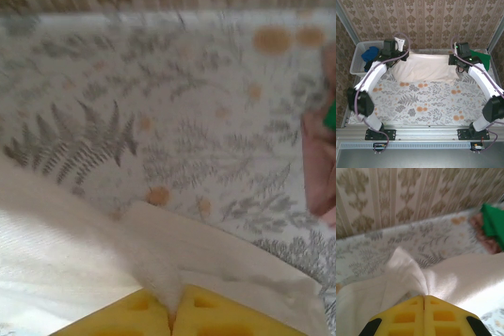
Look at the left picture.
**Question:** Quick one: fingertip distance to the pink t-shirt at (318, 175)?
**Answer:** ~11.0 inches

